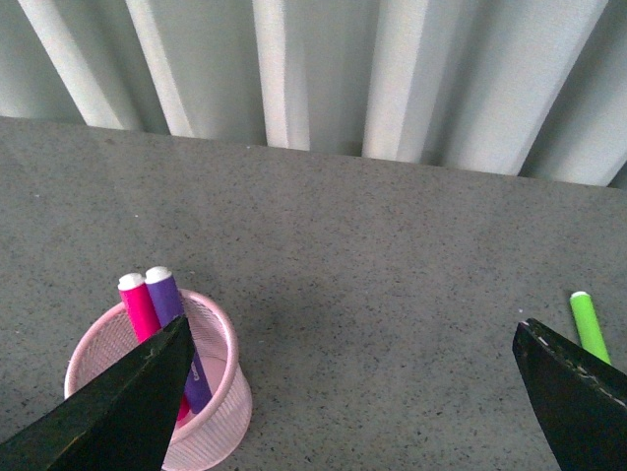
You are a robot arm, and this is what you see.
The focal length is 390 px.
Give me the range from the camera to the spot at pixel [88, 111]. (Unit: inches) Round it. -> 20in
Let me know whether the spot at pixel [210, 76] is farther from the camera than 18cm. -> yep
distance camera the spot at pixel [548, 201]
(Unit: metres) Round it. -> 0.43m
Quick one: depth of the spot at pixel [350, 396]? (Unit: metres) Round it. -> 0.29m
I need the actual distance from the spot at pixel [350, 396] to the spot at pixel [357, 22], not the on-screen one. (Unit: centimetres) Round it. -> 35cm
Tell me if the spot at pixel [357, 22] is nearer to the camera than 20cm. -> nope
